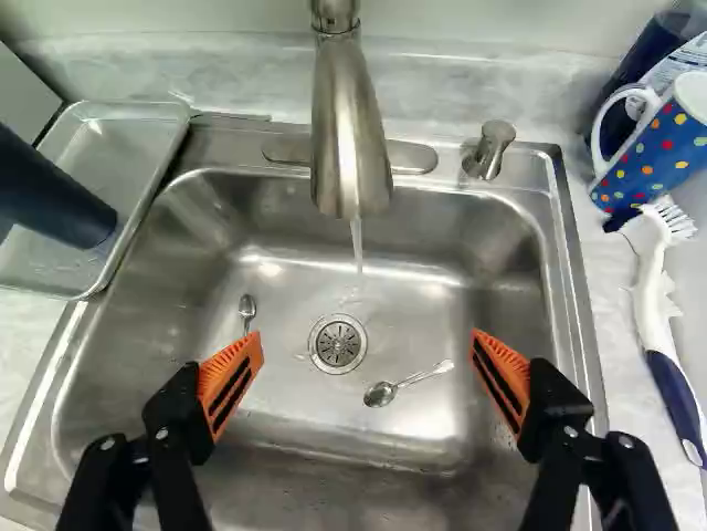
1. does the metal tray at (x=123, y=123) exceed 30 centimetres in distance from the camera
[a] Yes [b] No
a
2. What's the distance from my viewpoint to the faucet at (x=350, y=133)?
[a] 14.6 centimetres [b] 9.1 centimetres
a
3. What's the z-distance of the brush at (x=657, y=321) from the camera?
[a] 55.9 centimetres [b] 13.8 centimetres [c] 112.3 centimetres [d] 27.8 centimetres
d
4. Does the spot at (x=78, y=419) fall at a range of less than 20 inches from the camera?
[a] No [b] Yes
b
